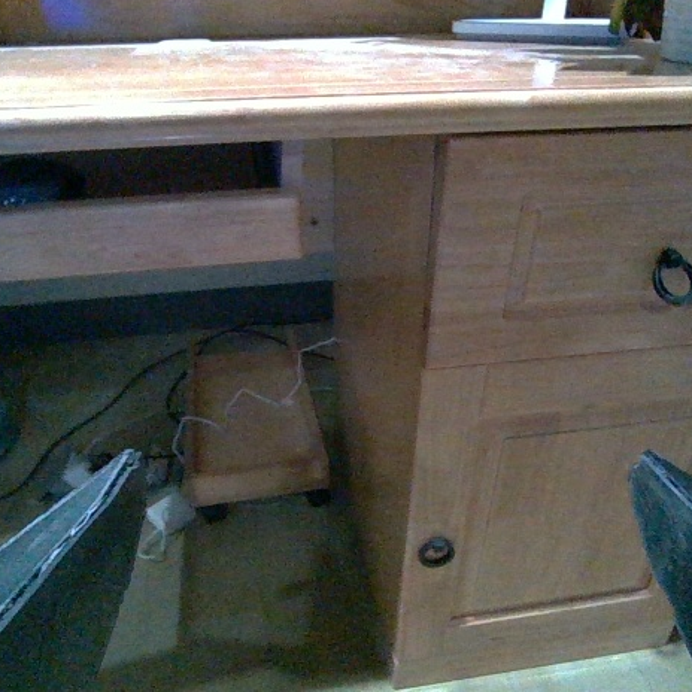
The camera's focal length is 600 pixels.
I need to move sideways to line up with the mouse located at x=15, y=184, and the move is 21.9 cm to the left.
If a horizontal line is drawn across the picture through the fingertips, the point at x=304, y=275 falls above it.
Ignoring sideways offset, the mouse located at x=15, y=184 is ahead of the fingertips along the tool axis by 31.1 cm.
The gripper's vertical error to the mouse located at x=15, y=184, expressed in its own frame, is 3.5 cm down.
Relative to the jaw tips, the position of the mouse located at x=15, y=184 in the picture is higher.
